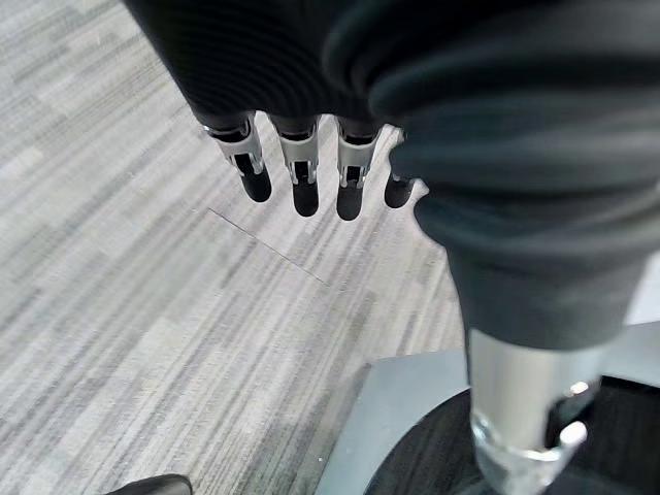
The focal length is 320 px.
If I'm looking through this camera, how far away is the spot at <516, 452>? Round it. 7 cm
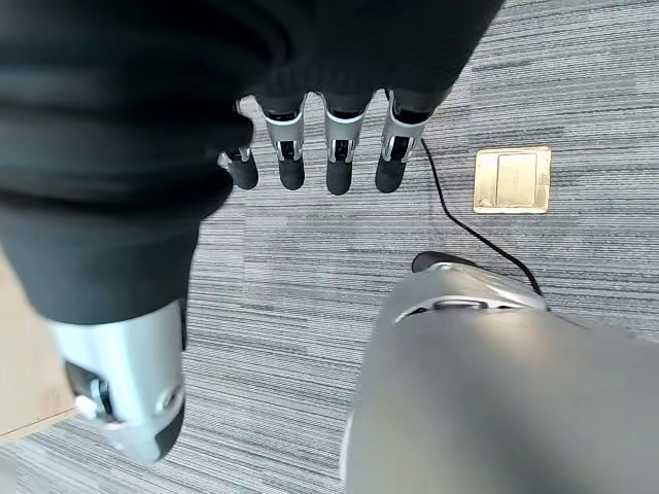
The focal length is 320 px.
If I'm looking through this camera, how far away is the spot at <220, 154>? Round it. 6 cm
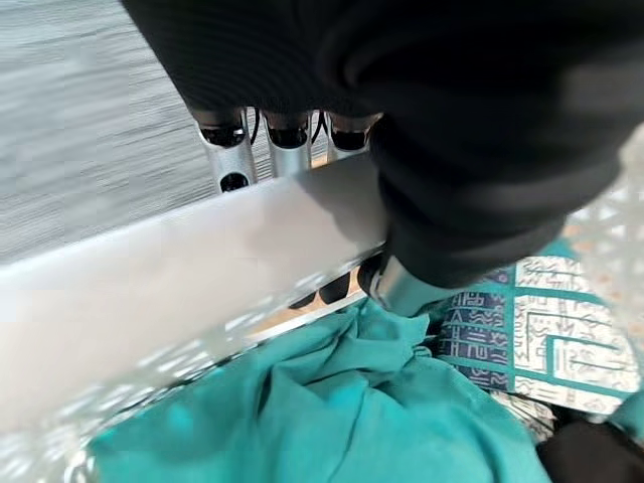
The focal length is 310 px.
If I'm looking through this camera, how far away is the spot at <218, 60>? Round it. 6 cm
